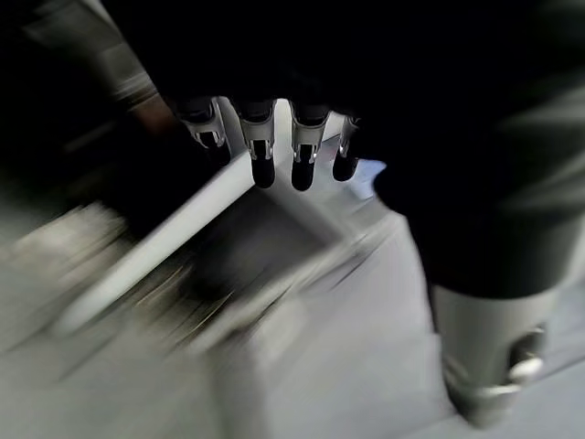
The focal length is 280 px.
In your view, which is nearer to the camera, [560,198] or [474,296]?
[560,198]

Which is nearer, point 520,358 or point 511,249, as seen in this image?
point 511,249

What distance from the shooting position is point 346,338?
91.1 cm

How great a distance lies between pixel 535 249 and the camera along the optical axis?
95 mm

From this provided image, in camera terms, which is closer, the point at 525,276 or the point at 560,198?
the point at 560,198

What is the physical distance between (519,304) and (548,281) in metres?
0.015

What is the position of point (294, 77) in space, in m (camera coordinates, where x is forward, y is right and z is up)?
(0.066, -0.001, 0.037)

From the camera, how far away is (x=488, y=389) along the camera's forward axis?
0.499 ft

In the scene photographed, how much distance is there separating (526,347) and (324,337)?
0.874 metres

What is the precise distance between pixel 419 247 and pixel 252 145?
90mm

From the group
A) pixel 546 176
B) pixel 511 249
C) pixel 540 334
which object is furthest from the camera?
pixel 540 334

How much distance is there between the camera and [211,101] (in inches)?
4.01

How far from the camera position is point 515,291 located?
0.358 ft

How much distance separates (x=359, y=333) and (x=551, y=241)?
87.2cm

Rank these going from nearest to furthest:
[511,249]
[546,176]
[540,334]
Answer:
[546,176], [511,249], [540,334]

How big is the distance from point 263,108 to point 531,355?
16.1cm

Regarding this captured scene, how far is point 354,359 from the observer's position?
34.10 inches

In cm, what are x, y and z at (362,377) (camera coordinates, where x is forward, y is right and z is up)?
(82.7, 18.4, -40.9)

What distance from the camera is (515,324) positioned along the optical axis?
12.0cm

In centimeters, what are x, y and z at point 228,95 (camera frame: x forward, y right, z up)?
(7.5, -1.9, 3.7)

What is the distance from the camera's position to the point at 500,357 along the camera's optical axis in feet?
0.448

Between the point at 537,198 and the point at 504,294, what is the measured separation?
0.068 m

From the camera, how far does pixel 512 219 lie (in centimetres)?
6.4
